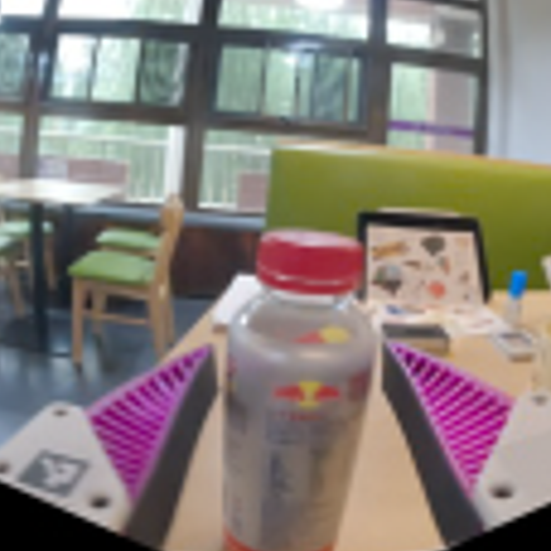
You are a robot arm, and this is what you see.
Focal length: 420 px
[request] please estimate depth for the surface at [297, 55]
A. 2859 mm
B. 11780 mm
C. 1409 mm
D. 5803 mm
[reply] A.
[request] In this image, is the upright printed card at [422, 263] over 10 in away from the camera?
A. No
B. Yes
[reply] B.
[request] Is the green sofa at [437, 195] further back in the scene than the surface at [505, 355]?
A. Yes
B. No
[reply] A.
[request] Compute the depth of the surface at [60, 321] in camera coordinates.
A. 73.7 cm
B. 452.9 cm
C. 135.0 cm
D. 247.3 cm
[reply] D.
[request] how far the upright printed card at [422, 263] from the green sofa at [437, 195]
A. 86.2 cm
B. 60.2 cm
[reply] B.
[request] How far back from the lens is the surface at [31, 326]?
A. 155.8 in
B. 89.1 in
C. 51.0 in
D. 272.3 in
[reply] B.
